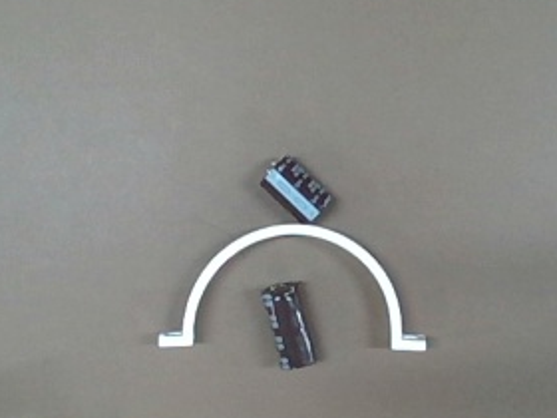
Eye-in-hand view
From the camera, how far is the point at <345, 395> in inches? 23.1 inches
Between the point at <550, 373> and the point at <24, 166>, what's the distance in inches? 17.0 inches
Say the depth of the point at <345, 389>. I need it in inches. 23.1 inches
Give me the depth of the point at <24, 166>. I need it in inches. 23.2 inches
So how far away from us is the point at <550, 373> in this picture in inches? 23.0 inches
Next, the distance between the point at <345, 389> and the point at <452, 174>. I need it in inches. 7.2 inches
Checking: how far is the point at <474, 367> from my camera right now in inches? 23.0 inches
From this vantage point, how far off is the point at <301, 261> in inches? 23.1 inches
